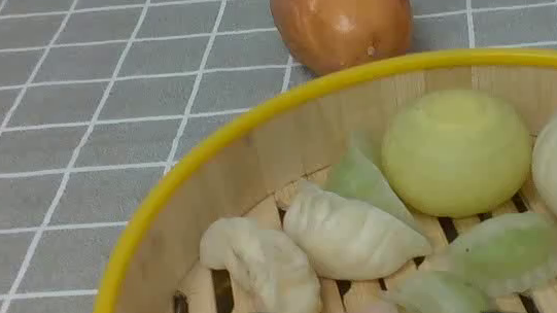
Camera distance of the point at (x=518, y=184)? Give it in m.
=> The depth is 0.323 metres.
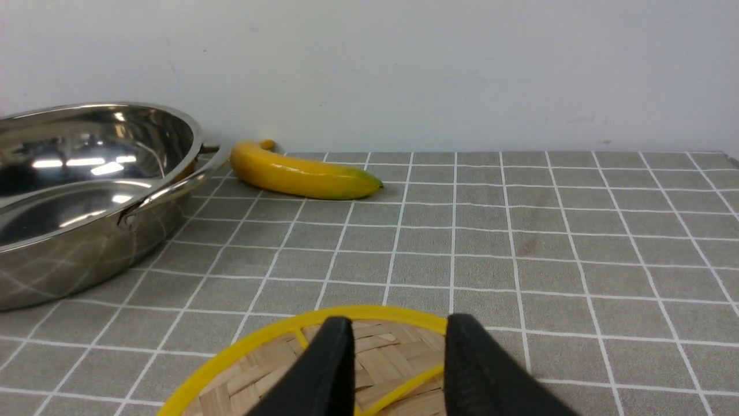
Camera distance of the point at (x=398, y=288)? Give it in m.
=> The depth is 0.378 metres.
